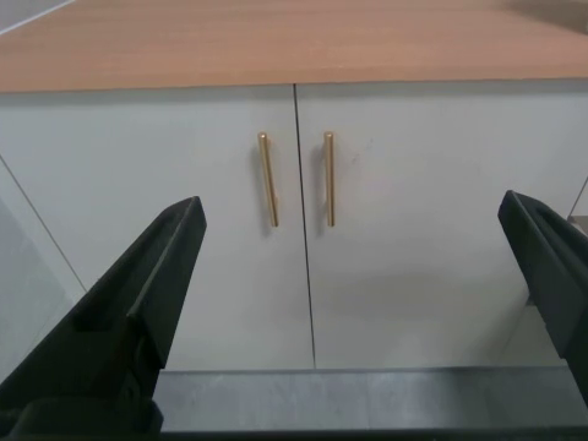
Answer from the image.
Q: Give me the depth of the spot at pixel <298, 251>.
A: roughly 66.9 cm
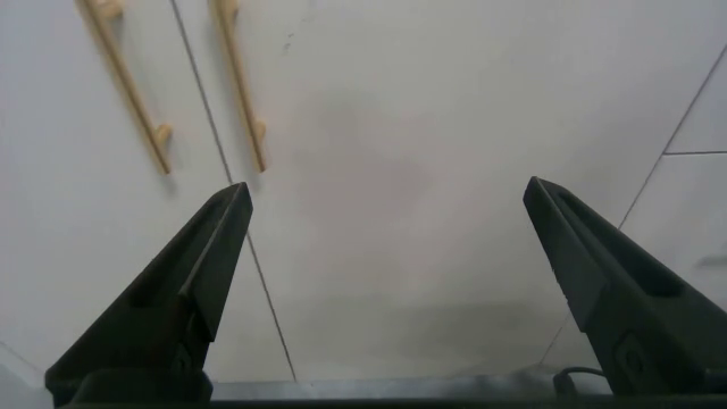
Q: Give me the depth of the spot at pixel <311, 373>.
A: roughly 60.8 cm
